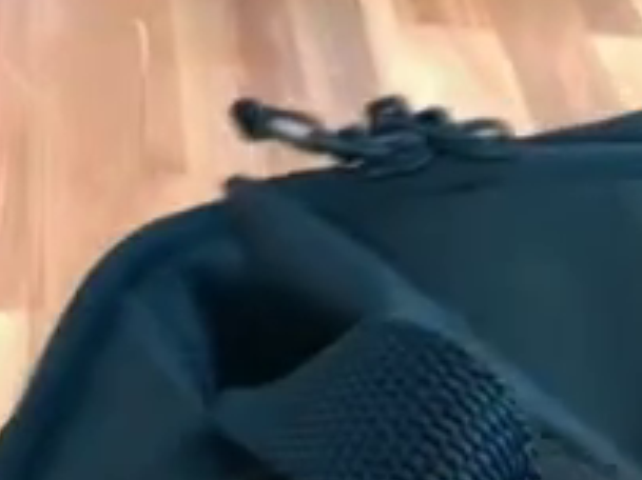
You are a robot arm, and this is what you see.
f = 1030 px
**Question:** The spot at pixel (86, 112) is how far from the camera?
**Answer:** 14.0 inches.

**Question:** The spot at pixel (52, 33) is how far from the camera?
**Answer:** 14.8 inches.

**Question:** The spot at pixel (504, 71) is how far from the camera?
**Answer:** 16.7 inches.

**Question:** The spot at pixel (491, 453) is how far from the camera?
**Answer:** 3.3 inches.

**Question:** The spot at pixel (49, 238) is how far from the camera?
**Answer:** 12.4 inches.

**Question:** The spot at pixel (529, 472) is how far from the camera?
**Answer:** 3.3 inches.

